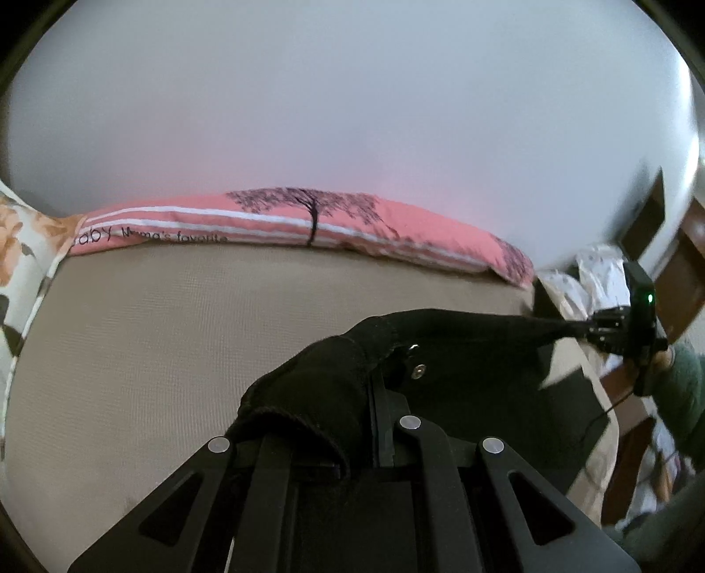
Operator: I need to know: is the point at (194, 388) nearer the camera than the point at (572, 361) is?
Robot: yes
Operator: the point at (188, 285) vs the point at (339, 205), which is further away
Robot: the point at (339, 205)
Operator: How far is the point at (160, 188) from where the picture was taken (cm)?
Robot: about 40.8 cm
Operator: From the camera, how far is the point at (268, 219) (cm)?
Robot: about 34.7 cm
Operator: what depth is the point at (512, 273) at
[cm]
Robot: about 60.3 cm
